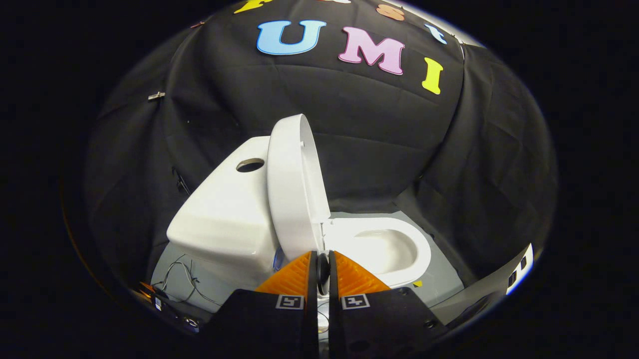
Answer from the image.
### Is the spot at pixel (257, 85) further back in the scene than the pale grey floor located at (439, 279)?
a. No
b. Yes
a.

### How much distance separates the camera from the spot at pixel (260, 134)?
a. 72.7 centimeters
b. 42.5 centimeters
a.

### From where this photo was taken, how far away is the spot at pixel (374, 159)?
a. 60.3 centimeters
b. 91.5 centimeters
b.

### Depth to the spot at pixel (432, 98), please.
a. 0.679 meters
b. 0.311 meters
a.

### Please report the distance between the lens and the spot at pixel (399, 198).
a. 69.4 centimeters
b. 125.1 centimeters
b.

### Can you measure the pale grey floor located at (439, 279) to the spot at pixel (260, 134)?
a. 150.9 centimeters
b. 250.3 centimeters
a.

